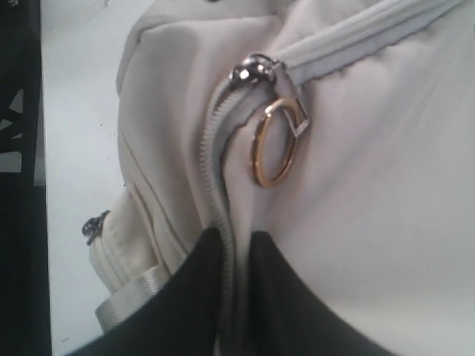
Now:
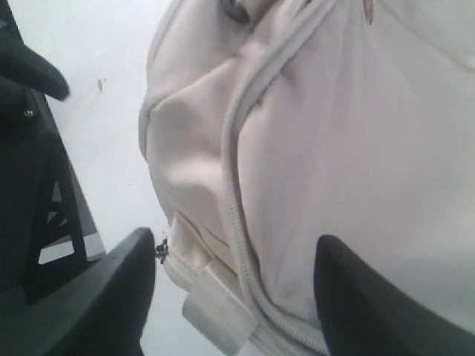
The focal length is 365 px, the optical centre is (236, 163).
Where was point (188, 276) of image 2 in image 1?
[116, 275]
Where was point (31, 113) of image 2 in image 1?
[16, 1]
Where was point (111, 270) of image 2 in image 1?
on the gripper
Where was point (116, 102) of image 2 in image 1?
[119, 23]
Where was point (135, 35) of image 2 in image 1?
out of view
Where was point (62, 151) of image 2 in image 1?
[39, 57]
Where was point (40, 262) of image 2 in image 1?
out of view
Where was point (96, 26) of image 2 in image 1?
out of view
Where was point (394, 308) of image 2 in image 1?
on the gripper
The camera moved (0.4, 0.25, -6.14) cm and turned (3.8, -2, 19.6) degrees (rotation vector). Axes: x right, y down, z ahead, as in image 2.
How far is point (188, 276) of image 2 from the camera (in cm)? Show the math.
Same point in image 1: (116, 275)
Lens distortion: small
Without the rotation = (116, 275) rotated by (-3.8, 2, -19.6) degrees = (176, 333)
Disparity in y = 333 - 276 = 57 px
Pixels from centre = 333 - 163 = 170 px
Depth = (focal length * move down - pixels from centre * move ahead) / disparity = (365 * 0.25 - 170 * (-6.14)) / 57 = (91.25 - (-1043.8)) / 57 = 1135.05 / 57 = 19.9 cm
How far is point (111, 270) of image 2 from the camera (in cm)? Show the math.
Same point in image 1: it moves with the camera, so can't triangulate
Estimated depth ~ 8.8 cm
